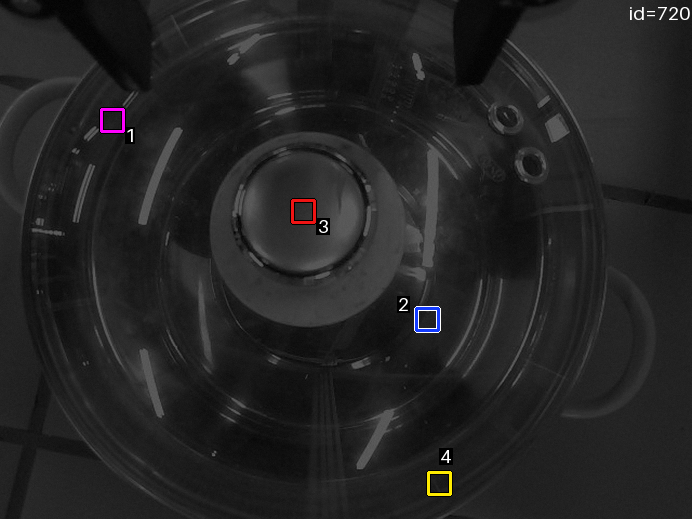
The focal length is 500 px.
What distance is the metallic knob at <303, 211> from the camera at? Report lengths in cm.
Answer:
Around 15 centimeters.
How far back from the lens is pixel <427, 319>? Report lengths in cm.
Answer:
Around 29 centimeters.
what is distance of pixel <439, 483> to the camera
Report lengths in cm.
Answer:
Around 20 centimeters.
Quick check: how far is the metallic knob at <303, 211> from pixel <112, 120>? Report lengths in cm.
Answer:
Around 13 centimeters.
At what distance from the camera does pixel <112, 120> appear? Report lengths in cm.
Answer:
Around 23 centimeters.
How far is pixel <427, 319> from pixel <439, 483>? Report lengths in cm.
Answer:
Around 10 centimeters.
